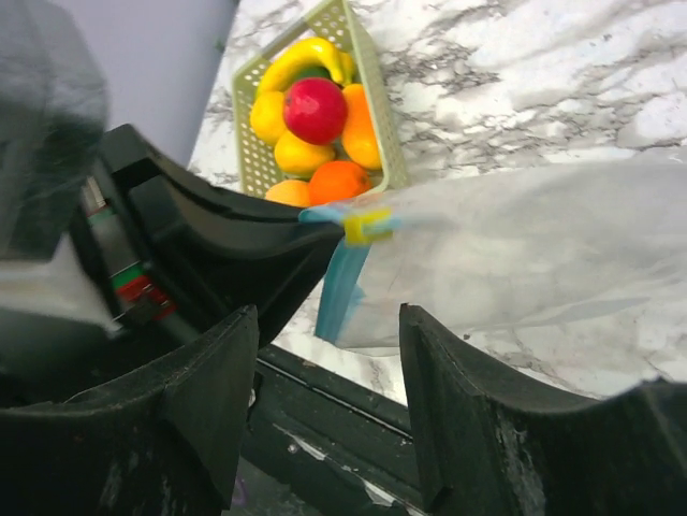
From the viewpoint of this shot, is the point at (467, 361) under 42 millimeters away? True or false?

false

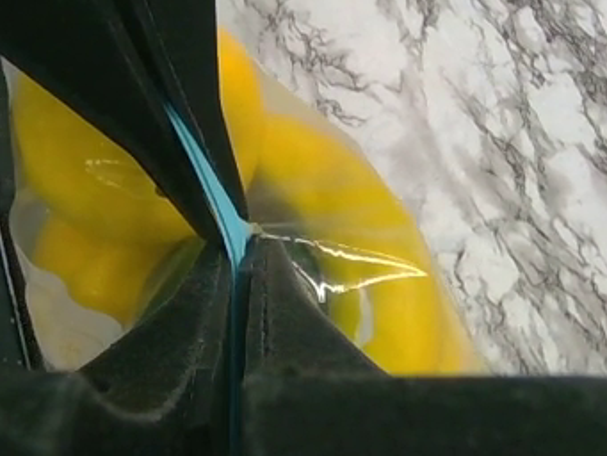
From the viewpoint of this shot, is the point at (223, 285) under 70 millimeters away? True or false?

false

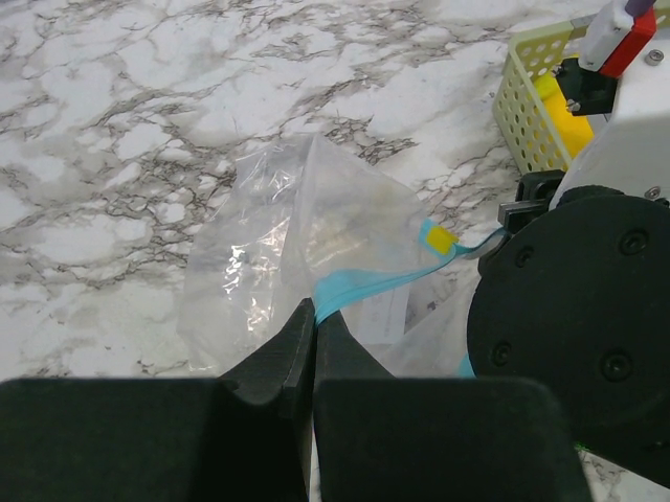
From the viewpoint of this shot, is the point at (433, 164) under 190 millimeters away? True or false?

false

